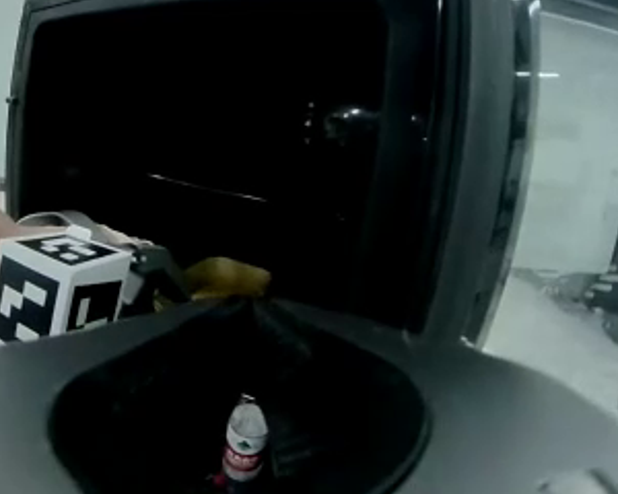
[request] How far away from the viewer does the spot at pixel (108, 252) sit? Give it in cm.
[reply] Close to 18.1cm.
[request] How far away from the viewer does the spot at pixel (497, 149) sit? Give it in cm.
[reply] Close to 8.6cm.
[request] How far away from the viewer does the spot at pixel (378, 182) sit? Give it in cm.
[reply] Close to 15.7cm.
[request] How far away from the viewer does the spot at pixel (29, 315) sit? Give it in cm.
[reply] Close to 14.1cm.
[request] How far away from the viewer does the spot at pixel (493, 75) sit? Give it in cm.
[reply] Close to 7.8cm.
